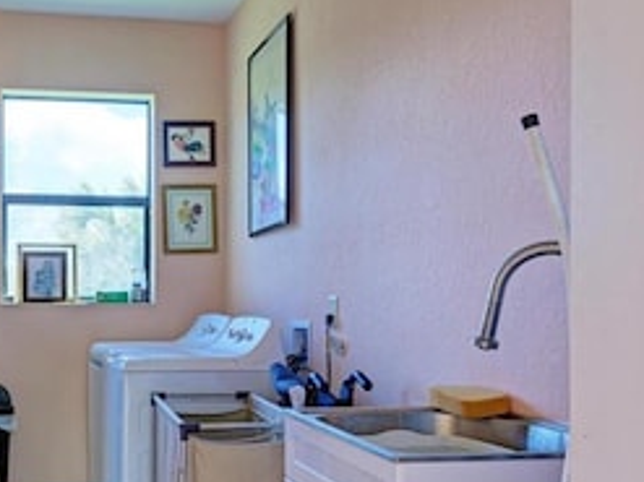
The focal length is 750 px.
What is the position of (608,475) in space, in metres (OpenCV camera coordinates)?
(0.35, 0.30, 1.06)

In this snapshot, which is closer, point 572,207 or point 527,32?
point 572,207

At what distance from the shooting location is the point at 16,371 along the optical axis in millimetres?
3810

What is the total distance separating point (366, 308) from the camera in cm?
263

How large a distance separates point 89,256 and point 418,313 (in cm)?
237

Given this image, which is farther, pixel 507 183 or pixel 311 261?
pixel 311 261

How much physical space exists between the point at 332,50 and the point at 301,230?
2.35ft

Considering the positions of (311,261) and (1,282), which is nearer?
(311,261)

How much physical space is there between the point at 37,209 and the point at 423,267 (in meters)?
2.51

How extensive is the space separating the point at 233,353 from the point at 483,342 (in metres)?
1.85

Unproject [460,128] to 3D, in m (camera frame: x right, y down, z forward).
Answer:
(0.33, -0.28, 2.15)

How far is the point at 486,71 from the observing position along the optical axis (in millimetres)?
2044

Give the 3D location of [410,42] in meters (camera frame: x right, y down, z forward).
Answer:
(0.23, -0.57, 2.41)

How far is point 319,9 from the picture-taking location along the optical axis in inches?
122

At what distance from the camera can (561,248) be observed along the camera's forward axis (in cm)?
139

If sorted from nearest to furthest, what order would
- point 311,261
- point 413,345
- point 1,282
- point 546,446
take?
point 546,446 → point 413,345 → point 311,261 → point 1,282

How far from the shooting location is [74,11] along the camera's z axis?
13.1ft

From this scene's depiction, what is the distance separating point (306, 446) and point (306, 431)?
0.04 meters

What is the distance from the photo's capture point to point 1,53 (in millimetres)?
3883

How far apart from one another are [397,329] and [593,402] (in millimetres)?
1329

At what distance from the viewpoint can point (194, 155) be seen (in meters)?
4.28

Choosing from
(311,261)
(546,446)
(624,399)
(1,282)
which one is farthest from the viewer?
(1,282)

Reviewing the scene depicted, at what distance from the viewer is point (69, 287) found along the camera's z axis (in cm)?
398
